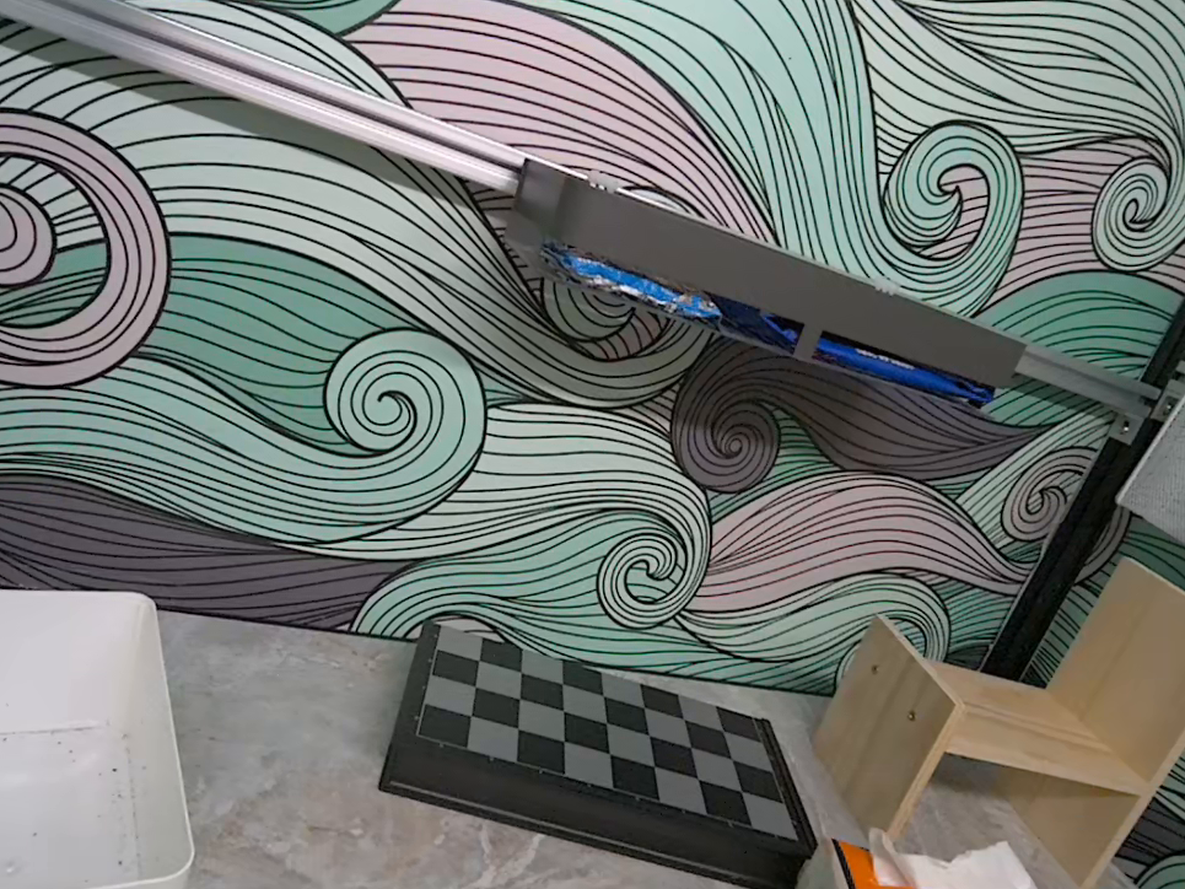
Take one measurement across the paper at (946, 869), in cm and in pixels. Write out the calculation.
True span ≈ 10.8 cm
Opposite edges: (874, 859), (1032, 881)
Apparent span = √((1032 - 874)² + (881 - 859)²) = 160 px
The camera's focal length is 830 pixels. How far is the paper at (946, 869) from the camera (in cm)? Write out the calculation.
Depth = focal length × true span / apparent span = 830 × 10.8 / 160 = 56.0 cm
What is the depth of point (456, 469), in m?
0.721
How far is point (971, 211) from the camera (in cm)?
75.8
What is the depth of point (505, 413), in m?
0.714
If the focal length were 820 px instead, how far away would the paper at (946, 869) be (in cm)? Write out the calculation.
Depth = focal length × true span / apparent span = 820 × 10.8 / 160 = 55.4 cm
